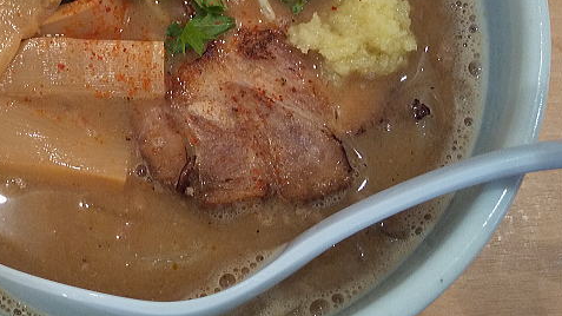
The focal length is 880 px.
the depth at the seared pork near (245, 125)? The camera is 23.9 cm from the seared pork near (245, 125).
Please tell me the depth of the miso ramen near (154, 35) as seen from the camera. Somewhere near 25.0 cm.
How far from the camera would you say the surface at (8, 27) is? Maybe 23.6 cm.
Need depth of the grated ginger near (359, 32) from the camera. It's roughly 23.7 cm from the lens.
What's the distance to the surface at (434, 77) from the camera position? It's 24.4 cm away.
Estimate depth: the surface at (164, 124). Approximately 23.8 cm.
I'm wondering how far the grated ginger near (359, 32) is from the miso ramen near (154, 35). About 5.7 cm, straight-line.
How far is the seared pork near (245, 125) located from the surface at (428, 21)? Straight line: 6.1 cm.
